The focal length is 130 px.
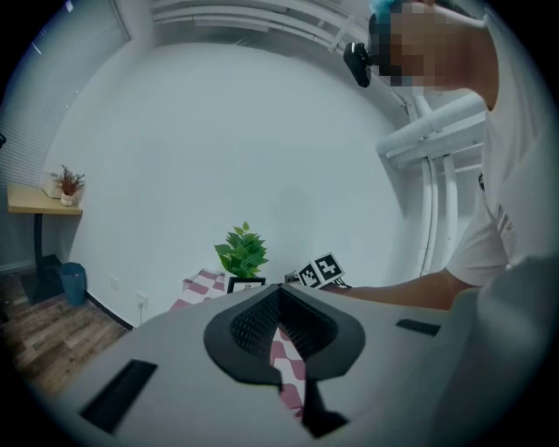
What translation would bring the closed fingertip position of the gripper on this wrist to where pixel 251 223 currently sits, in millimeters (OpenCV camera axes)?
(-144, -49, 566)

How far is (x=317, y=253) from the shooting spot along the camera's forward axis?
76.2 centimetres

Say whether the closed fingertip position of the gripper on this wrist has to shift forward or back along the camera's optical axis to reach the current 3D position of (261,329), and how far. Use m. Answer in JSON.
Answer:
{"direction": "back", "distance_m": 0.033}

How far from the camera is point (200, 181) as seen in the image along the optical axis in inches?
24.07

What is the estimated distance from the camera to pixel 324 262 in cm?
28.6

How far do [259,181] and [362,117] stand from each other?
3.715 feet

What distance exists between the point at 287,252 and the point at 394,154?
1277mm

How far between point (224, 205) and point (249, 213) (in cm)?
13.6

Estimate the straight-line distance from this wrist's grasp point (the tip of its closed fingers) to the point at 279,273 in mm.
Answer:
647

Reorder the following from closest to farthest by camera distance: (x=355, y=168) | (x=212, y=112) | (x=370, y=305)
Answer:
(x=370, y=305), (x=212, y=112), (x=355, y=168)

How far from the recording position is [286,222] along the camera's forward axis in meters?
0.72

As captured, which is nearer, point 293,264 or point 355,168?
point 293,264

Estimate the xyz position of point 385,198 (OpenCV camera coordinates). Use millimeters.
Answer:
(900, -198, 920)

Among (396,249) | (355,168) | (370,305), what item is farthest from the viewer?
(396,249)

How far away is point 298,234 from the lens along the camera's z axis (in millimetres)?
734

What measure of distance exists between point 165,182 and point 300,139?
0.81m

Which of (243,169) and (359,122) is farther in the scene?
(359,122)

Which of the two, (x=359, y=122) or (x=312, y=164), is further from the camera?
(x=359, y=122)

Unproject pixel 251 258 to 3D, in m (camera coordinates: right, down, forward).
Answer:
(-0.108, 0.152, 0.528)

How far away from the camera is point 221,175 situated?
636mm

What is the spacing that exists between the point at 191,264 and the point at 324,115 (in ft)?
4.21

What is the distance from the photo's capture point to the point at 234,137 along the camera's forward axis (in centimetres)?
64.5

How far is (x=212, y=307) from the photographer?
68mm

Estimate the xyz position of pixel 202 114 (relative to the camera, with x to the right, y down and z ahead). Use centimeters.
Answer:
(-45.5, -64.5, 59.5)

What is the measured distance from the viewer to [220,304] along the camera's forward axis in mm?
73

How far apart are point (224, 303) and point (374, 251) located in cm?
113.9

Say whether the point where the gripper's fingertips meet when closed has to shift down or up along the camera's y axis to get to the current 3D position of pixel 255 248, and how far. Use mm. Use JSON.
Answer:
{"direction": "down", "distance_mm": 62}
